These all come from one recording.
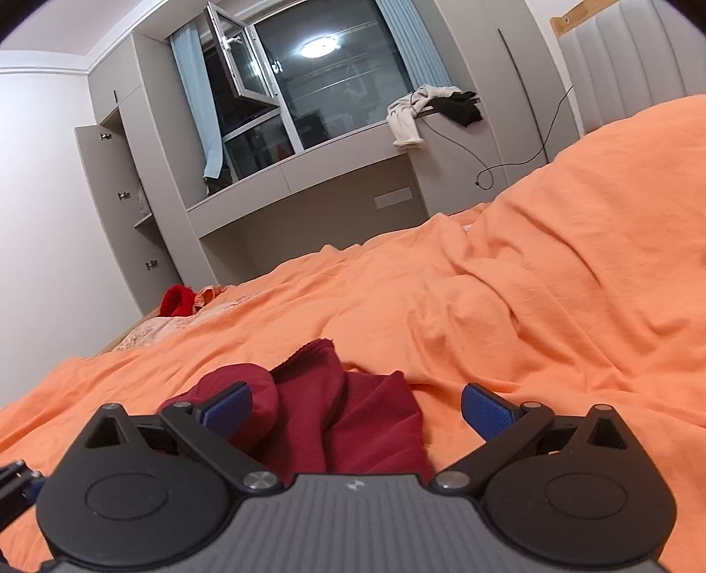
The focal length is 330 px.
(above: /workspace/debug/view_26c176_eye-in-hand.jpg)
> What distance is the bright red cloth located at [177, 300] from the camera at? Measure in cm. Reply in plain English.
It's 130.7 cm away.
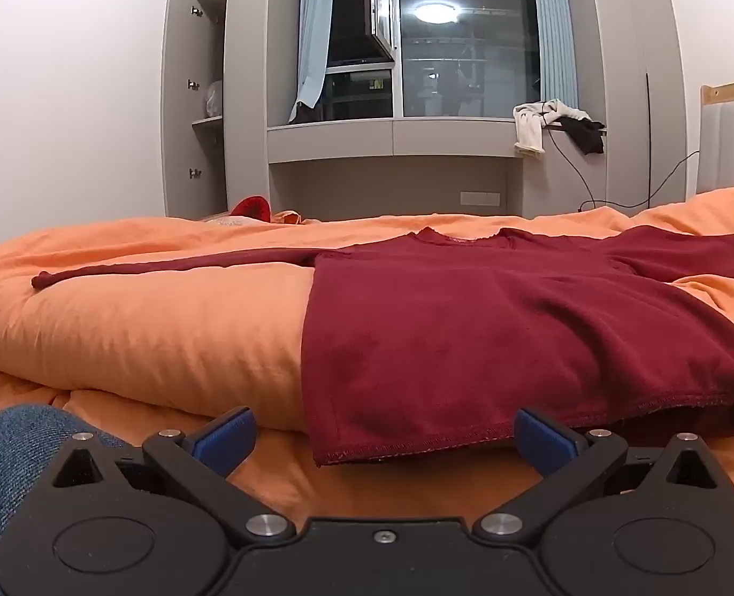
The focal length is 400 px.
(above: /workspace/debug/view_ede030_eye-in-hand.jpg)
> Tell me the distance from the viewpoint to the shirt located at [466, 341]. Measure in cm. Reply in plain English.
About 25.2 cm from the camera.
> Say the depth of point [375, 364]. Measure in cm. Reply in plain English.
It's 24.6 cm away.
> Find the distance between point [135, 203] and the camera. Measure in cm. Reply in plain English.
I'd estimate 177.1 cm.
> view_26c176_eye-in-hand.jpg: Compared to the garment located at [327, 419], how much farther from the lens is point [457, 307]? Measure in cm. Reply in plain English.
Around 5.4 cm deeper.
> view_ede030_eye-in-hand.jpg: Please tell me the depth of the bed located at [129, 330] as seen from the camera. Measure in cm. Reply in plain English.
It's about 29.1 cm away.
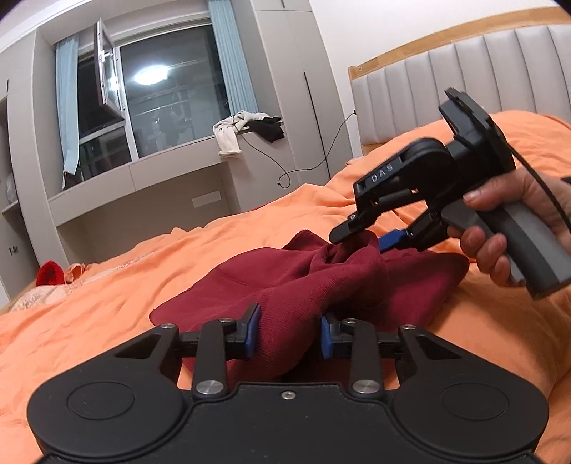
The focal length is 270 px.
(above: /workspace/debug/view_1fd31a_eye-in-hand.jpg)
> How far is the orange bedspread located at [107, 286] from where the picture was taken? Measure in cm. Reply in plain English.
About 44.3 cm from the camera.
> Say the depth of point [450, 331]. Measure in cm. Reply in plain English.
17.0 cm or so.
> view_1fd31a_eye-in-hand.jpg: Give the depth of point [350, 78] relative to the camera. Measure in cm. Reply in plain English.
142.2 cm or so.
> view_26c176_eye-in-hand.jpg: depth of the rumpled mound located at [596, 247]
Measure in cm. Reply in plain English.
It's 24.8 cm away.
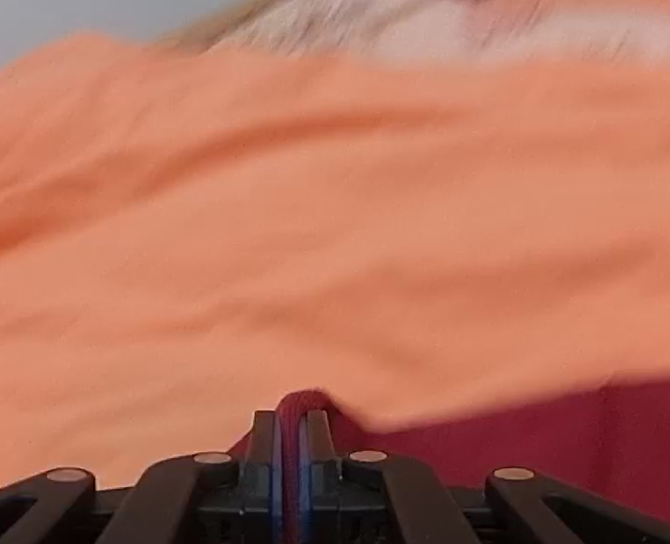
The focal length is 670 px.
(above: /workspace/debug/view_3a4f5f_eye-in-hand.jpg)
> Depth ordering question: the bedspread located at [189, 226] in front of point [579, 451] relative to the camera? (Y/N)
N
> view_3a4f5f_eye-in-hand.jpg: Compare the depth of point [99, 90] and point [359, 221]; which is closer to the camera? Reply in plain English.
Pretty sure it's point [359, 221].
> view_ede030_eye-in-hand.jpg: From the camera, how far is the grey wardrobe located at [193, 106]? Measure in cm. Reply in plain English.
It's 209.4 cm away.
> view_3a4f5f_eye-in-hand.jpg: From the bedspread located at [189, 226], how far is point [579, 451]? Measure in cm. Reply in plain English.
Estimated: 23.1 cm.
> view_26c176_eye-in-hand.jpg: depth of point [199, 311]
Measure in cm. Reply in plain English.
The camera is 127.0 cm from point [199, 311].
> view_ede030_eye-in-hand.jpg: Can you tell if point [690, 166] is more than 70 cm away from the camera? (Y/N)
Y
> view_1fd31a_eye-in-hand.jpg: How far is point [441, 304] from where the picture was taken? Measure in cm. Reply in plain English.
It's 18.0 cm away.
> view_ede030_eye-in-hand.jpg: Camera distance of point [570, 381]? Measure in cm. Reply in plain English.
It's roughly 22.4 cm from the lens.
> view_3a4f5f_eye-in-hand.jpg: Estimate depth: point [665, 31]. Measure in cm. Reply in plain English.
The depth is 55.0 cm.
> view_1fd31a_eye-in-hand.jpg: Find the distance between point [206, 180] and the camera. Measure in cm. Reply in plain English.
Maybe 215.3 cm.
